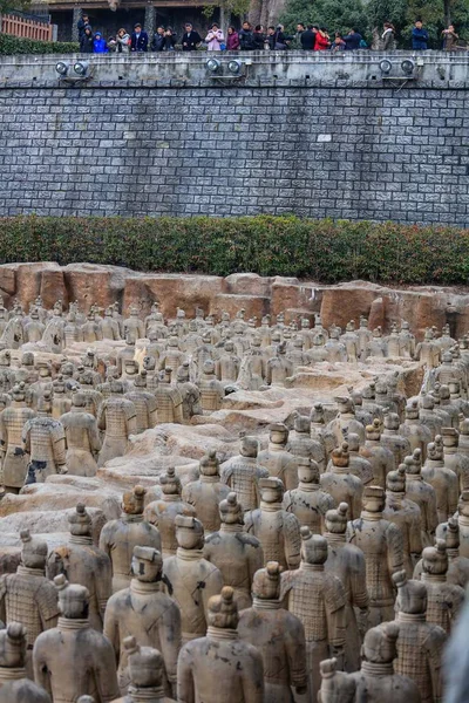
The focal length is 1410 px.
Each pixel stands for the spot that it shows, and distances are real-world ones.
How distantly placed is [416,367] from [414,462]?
270 inches

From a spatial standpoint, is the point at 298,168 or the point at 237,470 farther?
the point at 298,168

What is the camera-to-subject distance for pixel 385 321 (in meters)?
19.1

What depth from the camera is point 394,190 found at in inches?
925

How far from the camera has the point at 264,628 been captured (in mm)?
5707

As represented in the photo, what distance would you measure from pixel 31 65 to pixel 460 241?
10.5 m

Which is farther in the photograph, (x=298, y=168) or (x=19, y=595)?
(x=298, y=168)

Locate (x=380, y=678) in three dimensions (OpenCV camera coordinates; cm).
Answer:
(53, 119, 511)

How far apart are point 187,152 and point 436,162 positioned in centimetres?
463

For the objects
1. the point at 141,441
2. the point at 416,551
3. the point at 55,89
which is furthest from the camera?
the point at 55,89

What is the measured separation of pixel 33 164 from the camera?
2622 cm

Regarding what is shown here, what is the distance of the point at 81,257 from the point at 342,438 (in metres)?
13.5

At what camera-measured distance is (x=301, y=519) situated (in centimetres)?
753

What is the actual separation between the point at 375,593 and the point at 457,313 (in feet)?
38.7

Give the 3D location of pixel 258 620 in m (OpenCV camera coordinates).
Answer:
(0.10, 1.09, 5.72)

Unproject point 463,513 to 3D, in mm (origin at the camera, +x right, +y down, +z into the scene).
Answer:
(1202, 852, 7398)

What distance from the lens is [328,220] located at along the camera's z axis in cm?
2202

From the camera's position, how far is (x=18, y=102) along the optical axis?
26797 millimetres

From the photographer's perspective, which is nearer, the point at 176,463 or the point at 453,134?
the point at 176,463

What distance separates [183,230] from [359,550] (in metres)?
15.7

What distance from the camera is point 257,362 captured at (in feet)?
46.5

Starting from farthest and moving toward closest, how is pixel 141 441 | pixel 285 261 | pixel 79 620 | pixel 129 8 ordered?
pixel 129 8, pixel 285 261, pixel 141 441, pixel 79 620

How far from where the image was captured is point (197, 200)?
81.7 feet
